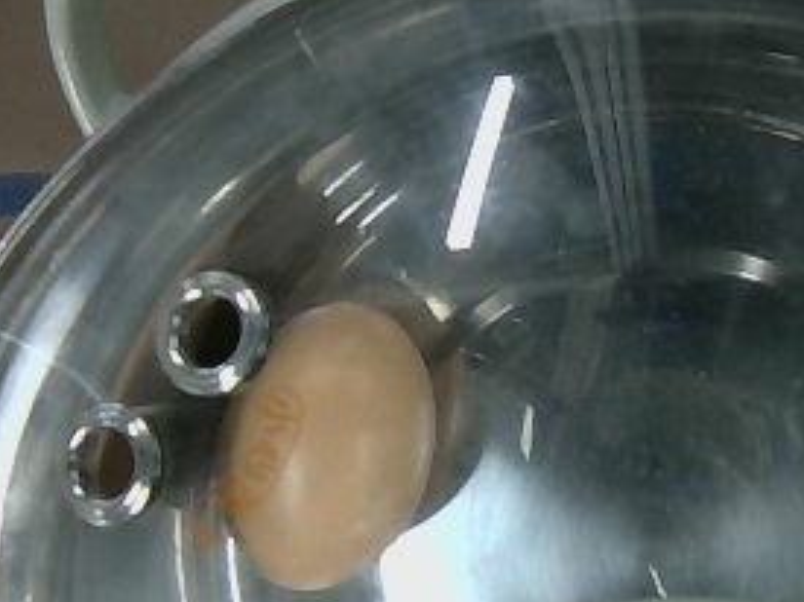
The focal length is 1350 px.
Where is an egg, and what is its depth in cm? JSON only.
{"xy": [328, 445], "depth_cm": 25.6}
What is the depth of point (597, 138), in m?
0.26
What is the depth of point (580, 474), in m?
0.30
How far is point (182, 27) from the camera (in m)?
0.32
